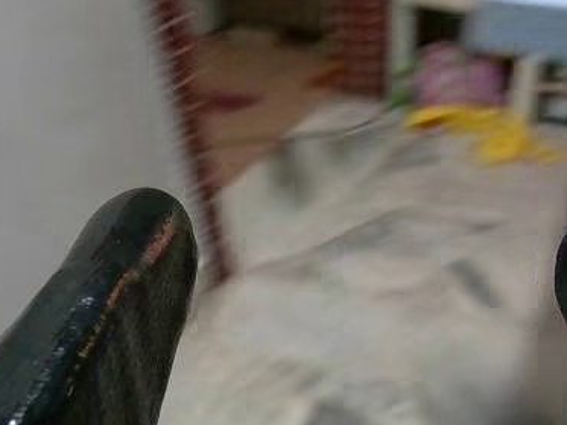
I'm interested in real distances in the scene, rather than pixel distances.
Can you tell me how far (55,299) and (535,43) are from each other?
42.1cm

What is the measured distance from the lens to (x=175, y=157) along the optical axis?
1108mm

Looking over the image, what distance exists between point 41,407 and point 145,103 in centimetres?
100.2

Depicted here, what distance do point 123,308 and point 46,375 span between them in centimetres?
1.3

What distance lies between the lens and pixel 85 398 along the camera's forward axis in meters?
0.064

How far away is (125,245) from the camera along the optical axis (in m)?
0.082

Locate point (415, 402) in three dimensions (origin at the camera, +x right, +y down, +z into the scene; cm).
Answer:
(21.5, 31.1, 99.6)

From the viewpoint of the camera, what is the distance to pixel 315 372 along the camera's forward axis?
107.4 centimetres

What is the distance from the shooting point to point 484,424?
3.108 feet

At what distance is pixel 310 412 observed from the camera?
3.322ft

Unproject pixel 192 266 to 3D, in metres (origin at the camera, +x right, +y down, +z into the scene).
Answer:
(-0.015, 0.009, 0.104)

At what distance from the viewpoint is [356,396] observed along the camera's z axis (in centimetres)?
102.1

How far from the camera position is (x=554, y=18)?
1.322ft

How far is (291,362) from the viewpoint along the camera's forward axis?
1.100 m

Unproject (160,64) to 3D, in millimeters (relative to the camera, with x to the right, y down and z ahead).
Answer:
(-194, -236, 1012)

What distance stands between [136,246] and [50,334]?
19 mm
